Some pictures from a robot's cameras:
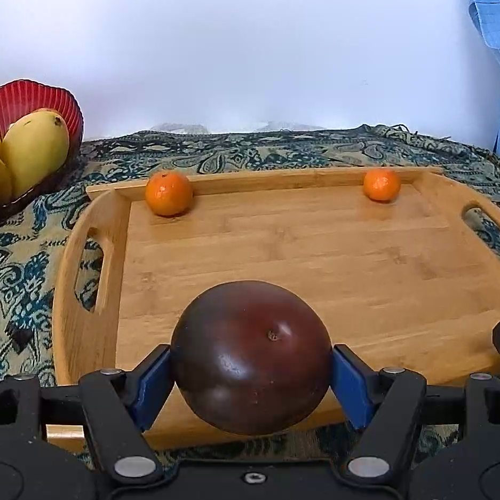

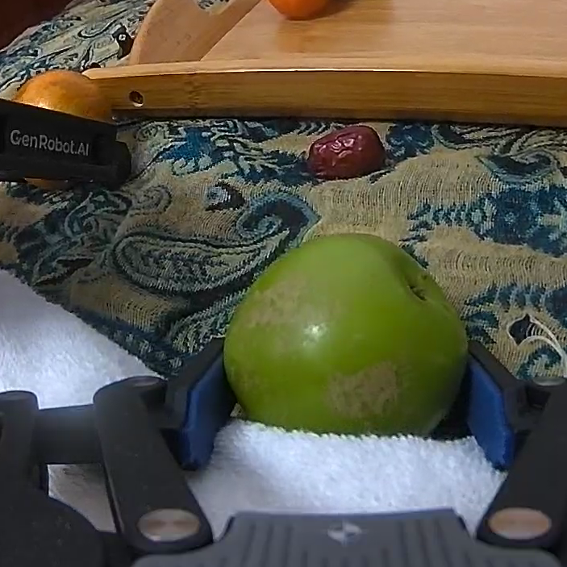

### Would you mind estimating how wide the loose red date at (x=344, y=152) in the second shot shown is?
Something like 0.018 meters.

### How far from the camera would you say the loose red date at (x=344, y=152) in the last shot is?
Roughly 0.220 meters.

